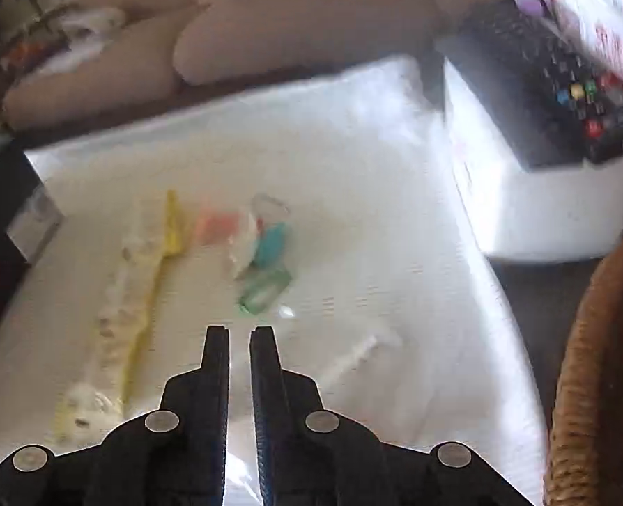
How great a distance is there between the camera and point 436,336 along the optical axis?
10.21 inches

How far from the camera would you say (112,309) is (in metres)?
0.317

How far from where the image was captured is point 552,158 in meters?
0.194

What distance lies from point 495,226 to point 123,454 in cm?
24.7

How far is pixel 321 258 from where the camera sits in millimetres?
325

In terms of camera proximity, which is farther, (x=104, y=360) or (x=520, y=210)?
(x=104, y=360)

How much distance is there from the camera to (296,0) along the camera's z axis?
0.921 metres

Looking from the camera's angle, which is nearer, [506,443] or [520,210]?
[506,443]

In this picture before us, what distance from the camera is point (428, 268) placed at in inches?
11.76

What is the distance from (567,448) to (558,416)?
0.016 metres

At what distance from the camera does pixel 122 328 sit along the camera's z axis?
30.0 cm

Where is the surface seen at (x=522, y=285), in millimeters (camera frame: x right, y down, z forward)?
(146, 24, 270)

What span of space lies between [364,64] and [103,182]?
25.96 inches

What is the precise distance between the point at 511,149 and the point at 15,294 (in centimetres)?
43.8

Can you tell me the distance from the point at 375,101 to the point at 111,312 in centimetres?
33.4

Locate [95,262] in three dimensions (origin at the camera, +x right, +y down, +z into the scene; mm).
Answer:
(-202, 11, 369)

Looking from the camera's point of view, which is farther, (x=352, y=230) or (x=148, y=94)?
(x=148, y=94)

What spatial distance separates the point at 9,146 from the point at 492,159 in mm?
431

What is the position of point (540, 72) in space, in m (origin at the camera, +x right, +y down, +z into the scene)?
(0.144, -0.104, 0.218)

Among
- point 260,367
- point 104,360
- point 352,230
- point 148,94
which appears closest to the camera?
point 260,367

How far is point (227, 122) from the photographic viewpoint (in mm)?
486

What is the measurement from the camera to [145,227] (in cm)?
36.5

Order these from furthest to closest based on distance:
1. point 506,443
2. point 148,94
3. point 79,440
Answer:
point 148,94 → point 79,440 → point 506,443
